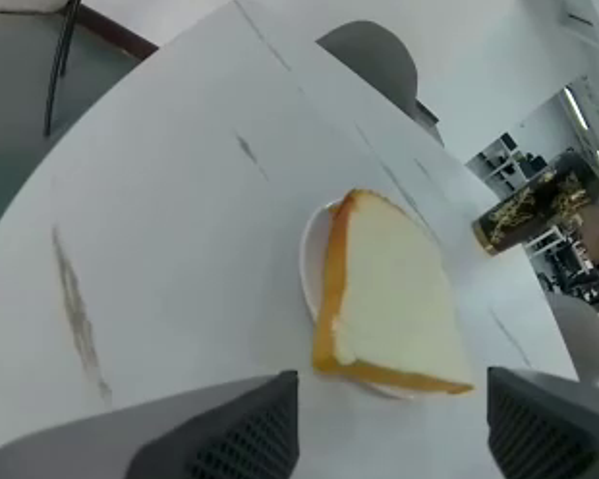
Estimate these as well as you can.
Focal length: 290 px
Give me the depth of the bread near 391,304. 155 millimeters
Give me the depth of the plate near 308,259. 176 millimeters
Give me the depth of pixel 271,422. 78 millimeters
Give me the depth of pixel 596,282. 3255 millimeters
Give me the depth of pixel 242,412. 68 millimeters
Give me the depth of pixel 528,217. 317 millimeters
